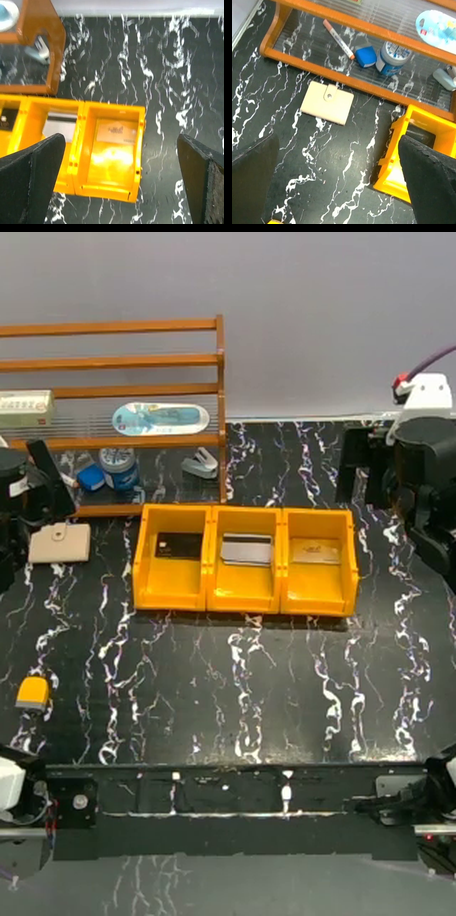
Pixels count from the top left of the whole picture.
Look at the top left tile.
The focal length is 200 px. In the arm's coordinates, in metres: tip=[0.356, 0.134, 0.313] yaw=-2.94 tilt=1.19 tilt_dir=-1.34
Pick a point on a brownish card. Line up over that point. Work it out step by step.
Brownish card: pixel (116, 130)
Spot straight below the gripper: (134, 163)
Offset right in the picture ≈ -0.041 m
Offset up in the picture ≈ 0.077 m
Picture right, in the arm's axes = (cos(yaw), sin(yaw)) = (cos(-2.94), sin(-2.94)) = (-0.980, -0.200)
Picture up, in the arm's axes = (-sin(yaw), cos(yaw)) = (0.200, -0.980)
Move = offset right · picture right + offset up · picture up = -0.041 · (-0.980, -0.200) + 0.077 · (0.200, -0.980) = (0.056, -0.067) m
Target = tip + move = (0.356, 0.134) + (0.056, -0.067) = (0.412, 0.067) m
Length of the move = √(0.056² + (-0.067)²) = 0.087 m
Lined up already (within 0.02 m)? 0.087 ≥ 0.02, so no
